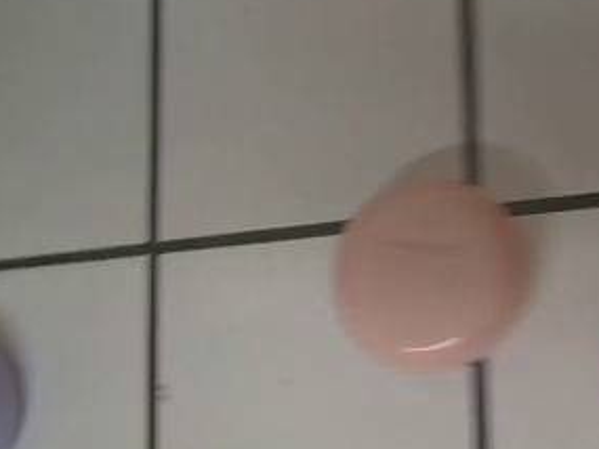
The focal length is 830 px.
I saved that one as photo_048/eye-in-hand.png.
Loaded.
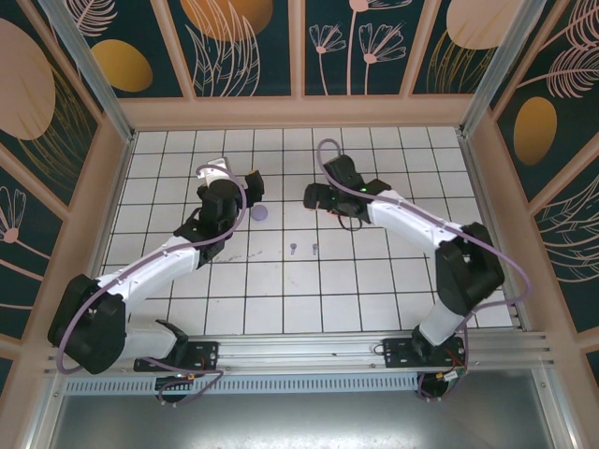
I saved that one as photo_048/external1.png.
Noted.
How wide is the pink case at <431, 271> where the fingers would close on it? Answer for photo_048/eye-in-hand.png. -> 4.8 cm
